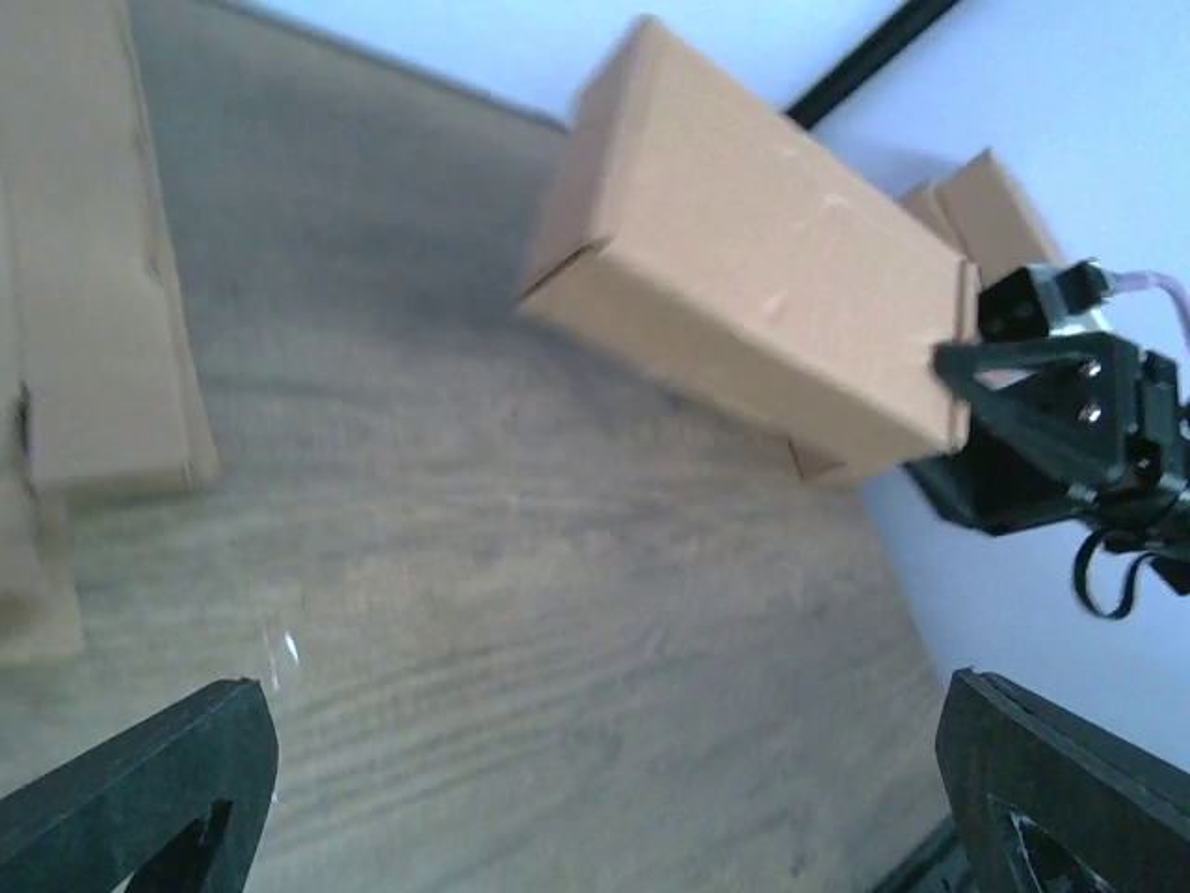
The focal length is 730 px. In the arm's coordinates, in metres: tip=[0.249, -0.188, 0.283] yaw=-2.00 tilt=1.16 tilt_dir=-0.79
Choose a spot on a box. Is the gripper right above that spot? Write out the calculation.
Box: at (713, 250)
Going straight down, the gripper lands at: (147, 866)
Offset right in the picture ≈ 0.067 m
Offset up in the picture ≈ 0.164 m
Picture right, in the arm's axes = (cos(yaw), sin(yaw)) = (cos(-2.00), sin(-2.00)) = (-0.416, -0.909)
Picture up, in the arm's axes = (-sin(yaw), cos(yaw)) = (0.909, -0.416)
Move = offset right * picture right + offset up * picture up = 0.067 * (-0.416, -0.909) + 0.164 * (0.909, -0.416) = (0.121, -0.129) m
Goal = tip + move = (0.249, -0.188) + (0.121, -0.129) = (0.370, -0.317) m
Distance to move = sqrt(0.121^2 + (-0.129)^2) = 0.177 m
Lined up (within 0.02 m)? 0.177 >= 0.02, so no
